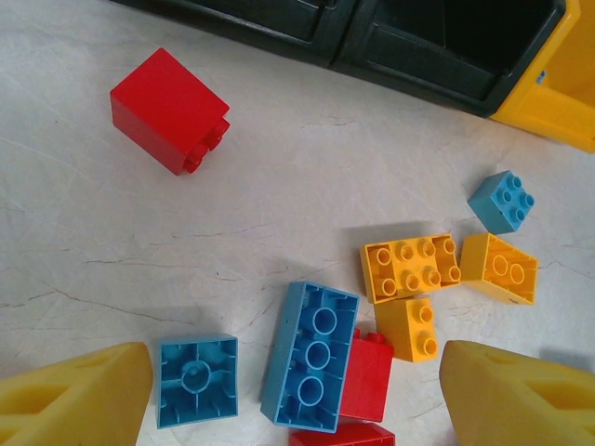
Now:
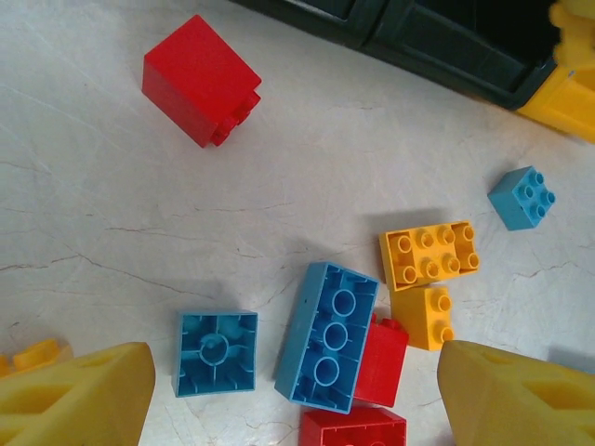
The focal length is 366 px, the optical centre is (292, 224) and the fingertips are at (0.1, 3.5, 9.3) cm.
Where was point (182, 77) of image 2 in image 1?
[149, 109]
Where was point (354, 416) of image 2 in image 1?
[341, 434]
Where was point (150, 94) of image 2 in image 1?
[121, 126]
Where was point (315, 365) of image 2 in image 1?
[299, 386]
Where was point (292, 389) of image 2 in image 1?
[276, 412]
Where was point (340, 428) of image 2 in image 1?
out of view
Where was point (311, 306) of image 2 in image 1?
[292, 326]
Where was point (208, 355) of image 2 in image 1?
[190, 383]
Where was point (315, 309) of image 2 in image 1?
[296, 330]
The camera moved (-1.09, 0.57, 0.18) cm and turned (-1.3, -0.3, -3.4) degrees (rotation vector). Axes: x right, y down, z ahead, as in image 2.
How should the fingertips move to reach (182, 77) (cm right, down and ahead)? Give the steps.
Same point in image 1: (149, 109)
Lens distortion: small
Corrected for the turn = (149, 109) rotated by (1.3, 0.3, 3.4) degrees = (157, 92)
Disparity in x = 157 − 182 = -25 px
Pixels from centre = 157 − 292 = -135 px
Depth = (focal length × move right − pixels from centre × move ahead) / disparity = (366 × (-1.09) − (-135) × 0.18) / (-25) = (-398.94 − (-24.3)) / (-25) = -374.64 / (-25) = 15.0 cm
Right of the camera = (x − centre x) × depth / focal length = (182 − 292) × 15.0 / 366 = -4.5 cm
Down from the camera = (y − centre y) × depth / focal length = (77 − 224) × 15.0 / 366 = -6.0 cm
Offset = (right, down, depth) − fingertips = (-4.5, -6.0, 15.0) − (0.1, 3.5, 9.3) = (-4.6, -9.5, 5.7) cm
Is that point where the fingertips would close? no
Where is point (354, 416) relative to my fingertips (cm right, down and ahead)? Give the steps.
Same point in image 1: (341, 434)
Lens distortion: small
Corrected for the turn = (341, 434) rotated by (1.3, 0.3, 3.4) degrees = (330, 426)
Disparity in x = 330 − 354 = -24 px
Pixels from centre = 330 − 292 = 38 px
Depth = (focal length × move right − pixels from centre × move ahead) / disparity = (366 × (-1.09) − 38 × 0.18) / (-24) = (-398.94 − 6.84) / (-24) = -405.78 / (-24) = 16.9 cm
Right of the camera = (x − centre x) × depth / focal length = (354 − 292) × 16.9 / 366 = 2.9 cm
Down from the camera = (y − centre y) × depth / focal length = (416 − 224) × 16.9 / 366 = 8.9 cm
Offset = (right, down, depth) − fingertips = (2.9, 8.9, 16.9) − (0.1, 3.5, 9.3) = (2.8, 5.4, 7.6) cm
Is that point where the fingertips would close? no
